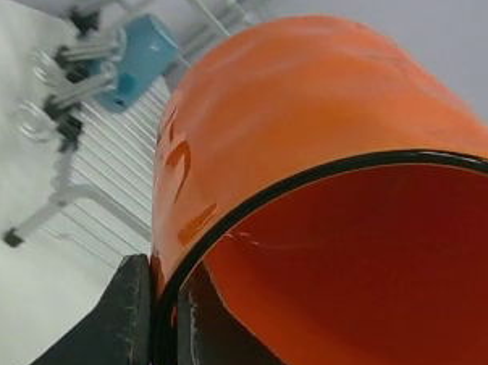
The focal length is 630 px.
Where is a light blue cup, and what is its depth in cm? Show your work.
Position in the image: (149, 49)
Endpoints: (97, 99), (166, 26)
Span in pixels = √((166 − 97)² + (99 − 26)²) = 100 px
Actual span ≈ 11.2 cm
Distance = focal length × actual span ÷ span in pixels = 630 × 11.2 ÷ 100 = 70.6 cm
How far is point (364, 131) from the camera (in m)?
0.110
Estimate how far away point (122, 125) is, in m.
0.820
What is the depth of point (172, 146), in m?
0.151
